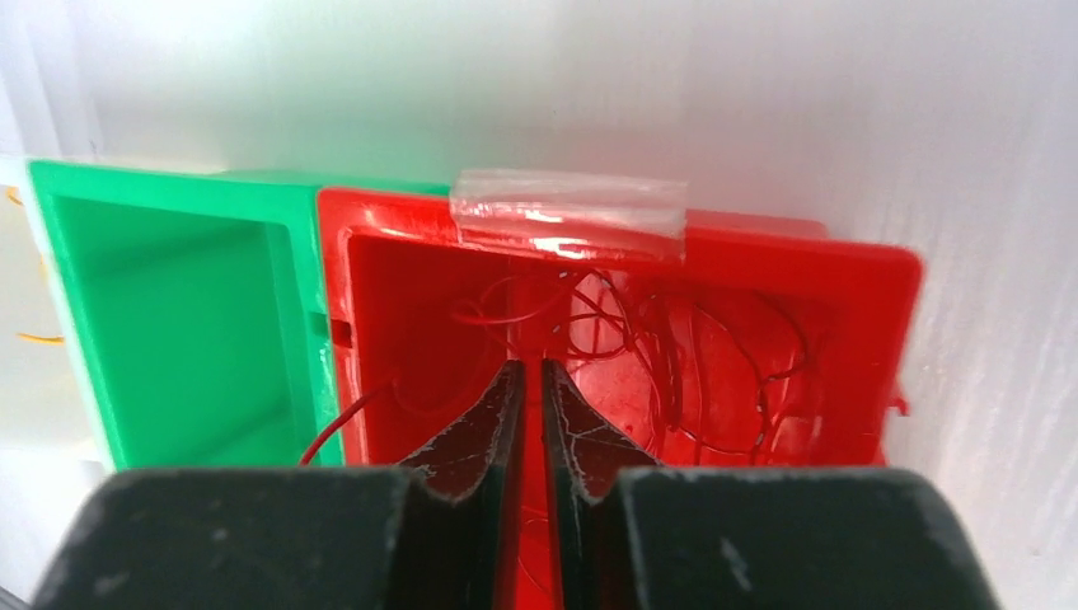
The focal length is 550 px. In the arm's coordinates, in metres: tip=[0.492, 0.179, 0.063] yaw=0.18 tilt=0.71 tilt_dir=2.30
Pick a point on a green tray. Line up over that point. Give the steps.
Green tray: at (188, 253)
Spot straight below the gripper: (587, 319)
Gap right in the picture ≈ -0.150 m
Gap up in the picture ≈ 0.017 m
Picture right, in the arm's axes = (cos(yaw), sin(yaw)) = (cos(0.18), sin(0.18)) = (0.984, 0.179)
Picture up, in the arm's axes = (-sin(yaw), cos(yaw)) = (-0.179, 0.984)
Move = gap right × picture right + gap up × picture up = -0.150 × (0.984, 0.179) + 0.017 × (-0.179, 0.984) = (-0.151, -0.010) m
New position = tip + move = (0.492, 0.179) + (-0.151, -0.010) = (0.341, 0.169) m
Length of the move = √((-0.151)² + (-0.010)²) = 0.151 m
Lined up to begin with (within 0.02 m)? 0.151 ≥ 0.02, so no
